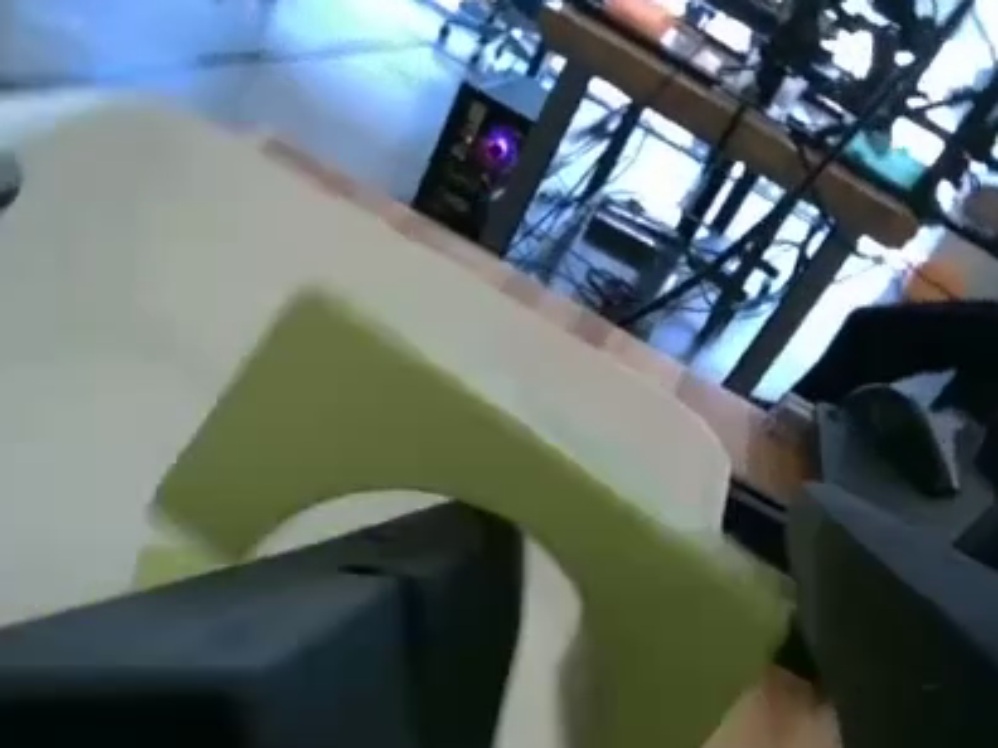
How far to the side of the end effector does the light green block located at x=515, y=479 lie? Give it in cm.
Left: 1.8 cm.
